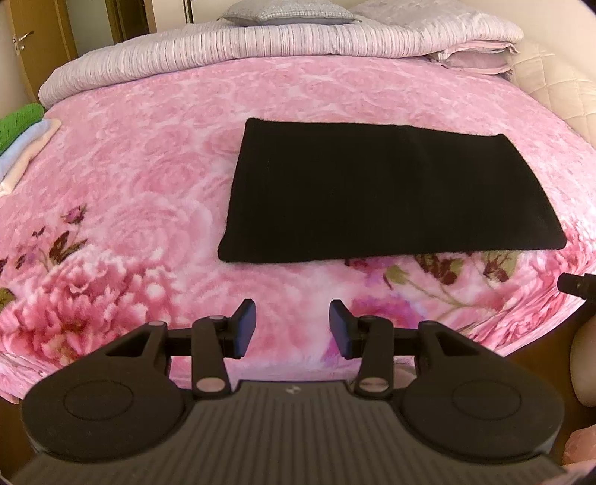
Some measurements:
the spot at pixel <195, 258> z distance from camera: 25.9 centimeters
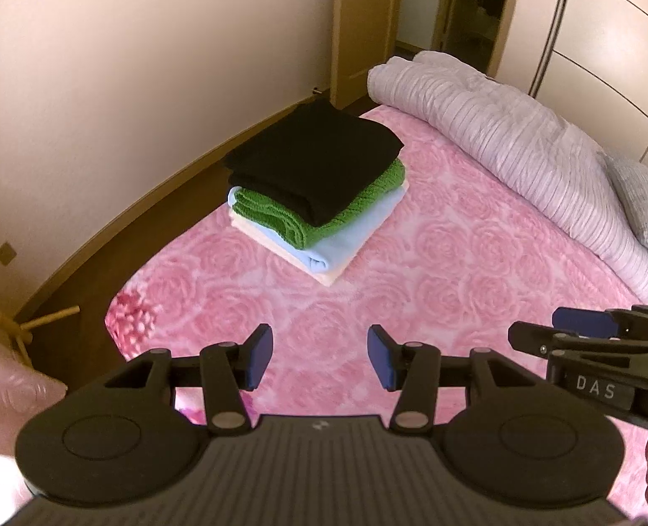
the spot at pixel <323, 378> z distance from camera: 43.4 centimeters
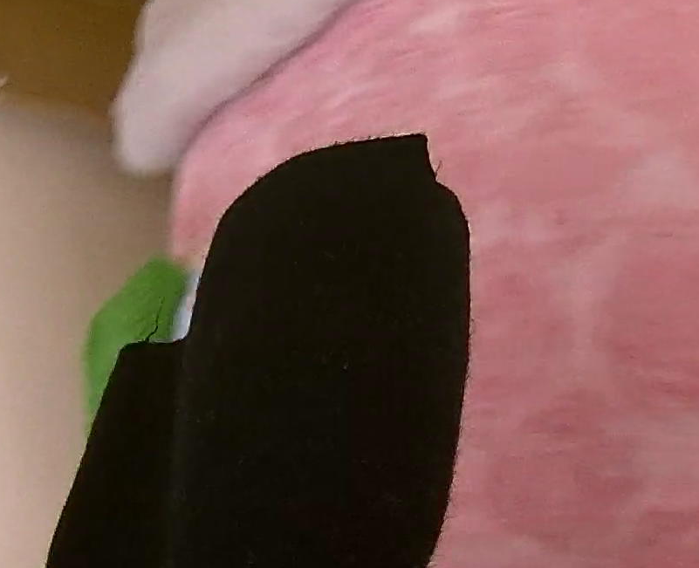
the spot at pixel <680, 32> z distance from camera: 37.5 centimeters
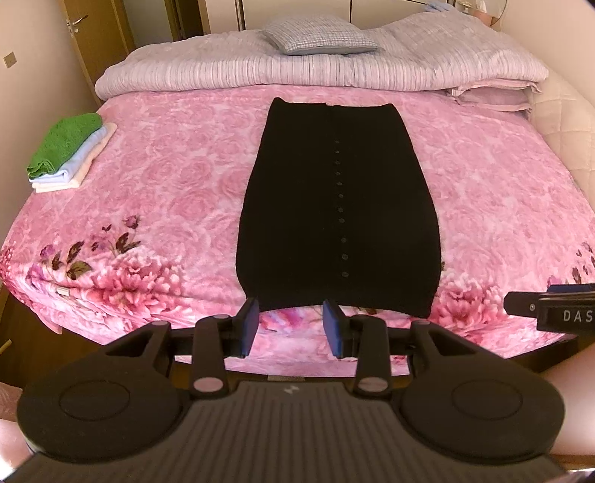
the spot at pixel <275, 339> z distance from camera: 48.1 centimeters
